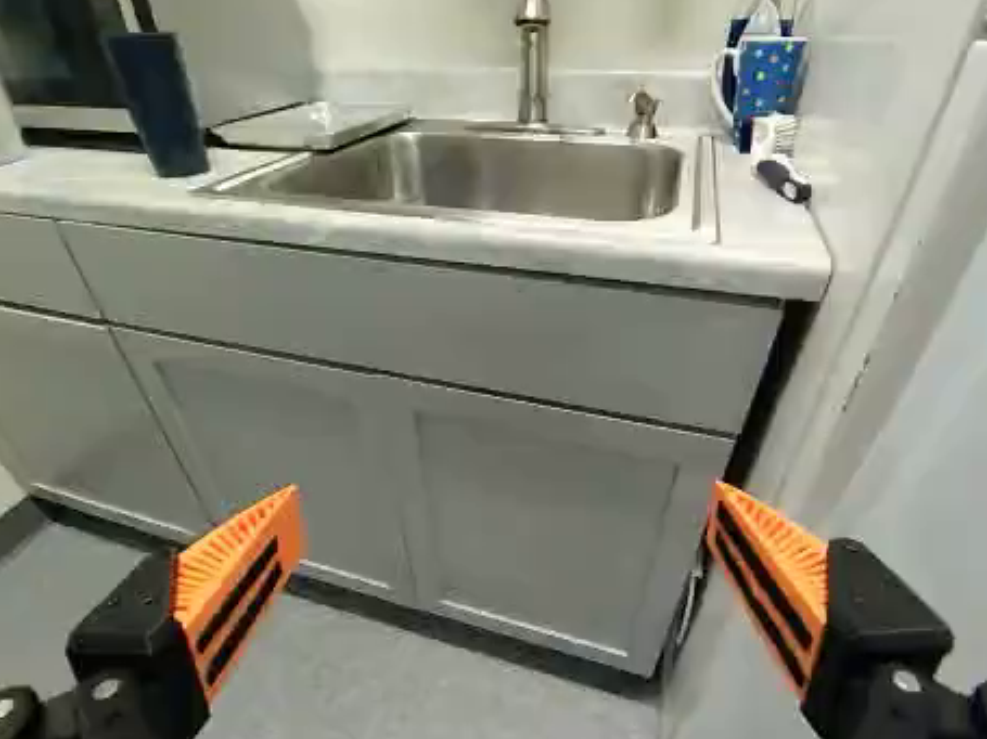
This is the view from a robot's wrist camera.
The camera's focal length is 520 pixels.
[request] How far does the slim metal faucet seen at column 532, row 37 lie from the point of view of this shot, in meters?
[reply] 0.882 m
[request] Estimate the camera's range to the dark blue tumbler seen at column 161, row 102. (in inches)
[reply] 25.5 in
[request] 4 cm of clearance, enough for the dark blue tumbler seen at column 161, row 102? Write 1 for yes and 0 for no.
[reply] 0
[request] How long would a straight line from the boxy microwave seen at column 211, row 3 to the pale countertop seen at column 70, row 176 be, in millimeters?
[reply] 354 mm
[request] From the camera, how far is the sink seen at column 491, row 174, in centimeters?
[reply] 94.7 cm
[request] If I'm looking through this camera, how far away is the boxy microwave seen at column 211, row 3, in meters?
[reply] 0.799 m
